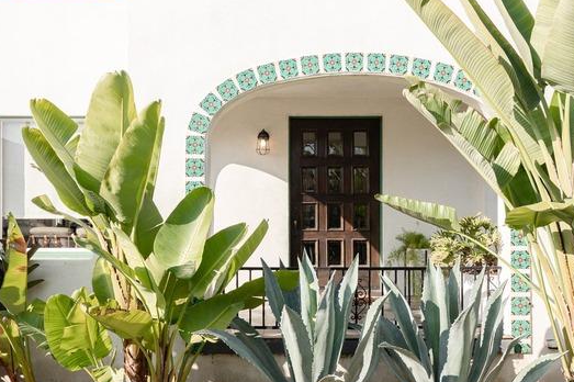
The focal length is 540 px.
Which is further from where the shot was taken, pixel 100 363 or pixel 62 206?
pixel 62 206

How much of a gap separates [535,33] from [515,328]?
2.54 meters

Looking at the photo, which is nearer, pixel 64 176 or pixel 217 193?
pixel 64 176

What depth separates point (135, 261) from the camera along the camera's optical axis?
3.71 metres

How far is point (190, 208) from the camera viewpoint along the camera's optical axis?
11.7 feet

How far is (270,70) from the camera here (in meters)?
4.90

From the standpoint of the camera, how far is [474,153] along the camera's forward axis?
154 inches

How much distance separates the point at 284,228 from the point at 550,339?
3259 mm

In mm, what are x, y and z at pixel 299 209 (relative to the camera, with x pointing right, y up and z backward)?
(153, -231, -7133)

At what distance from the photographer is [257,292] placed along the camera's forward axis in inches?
161

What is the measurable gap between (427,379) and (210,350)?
186 centimetres

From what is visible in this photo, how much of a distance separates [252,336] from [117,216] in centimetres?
137

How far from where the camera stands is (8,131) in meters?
5.37

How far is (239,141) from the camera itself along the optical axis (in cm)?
694

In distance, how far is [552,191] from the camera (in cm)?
389

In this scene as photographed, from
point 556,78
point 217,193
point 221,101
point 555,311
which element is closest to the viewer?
point 556,78

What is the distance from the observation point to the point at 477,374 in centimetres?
397

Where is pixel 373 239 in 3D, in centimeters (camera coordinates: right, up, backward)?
(112, -63, -717)

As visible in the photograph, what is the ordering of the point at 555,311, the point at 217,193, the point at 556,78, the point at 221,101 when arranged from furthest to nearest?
the point at 217,193 > the point at 221,101 > the point at 555,311 > the point at 556,78

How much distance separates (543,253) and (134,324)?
292 centimetres

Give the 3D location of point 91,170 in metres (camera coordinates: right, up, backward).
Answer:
(-1.28, 0.13, -3.51)

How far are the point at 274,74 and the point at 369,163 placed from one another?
8.67 ft

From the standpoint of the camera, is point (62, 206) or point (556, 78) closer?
point (556, 78)
